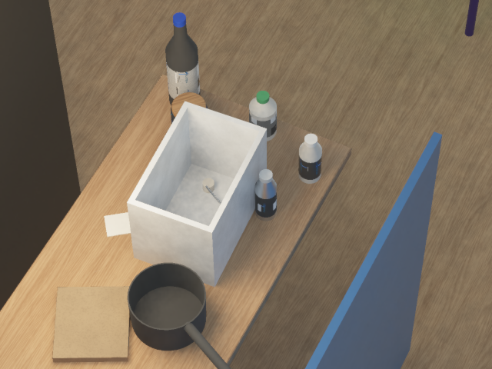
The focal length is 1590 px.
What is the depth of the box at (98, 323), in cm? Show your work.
Real span ≈ 16.3 cm
Endpoints: (55, 324), (129, 323)
Span in the image = √((129 - 55)² + (324 - 323)²) = 74 px
Depth = focal length × real span / span in the image = 1590 × 16.3 / 74 = 350.2 cm
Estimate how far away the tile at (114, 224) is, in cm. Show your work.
Real span ≈ 5.1 cm
Endpoints: (106, 226), (128, 222)
Span in the image = √((128 - 106)² + (226 - 222)²) = 22 px
Depth = focal length × real span / span in the image = 1590 × 5.1 / 22 = 368.6 cm
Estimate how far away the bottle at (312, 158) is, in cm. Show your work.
Real span ≈ 5.1 cm
Endpoints: (299, 158), (321, 159)
Span in the image = √((321 - 299)² + (159 - 158)²) = 22 px
Depth = focal length × real span / span in the image = 1590 × 5.1 / 22 = 368.6 cm
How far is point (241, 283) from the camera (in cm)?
354.3
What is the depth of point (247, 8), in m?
5.11
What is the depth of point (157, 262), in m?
3.56
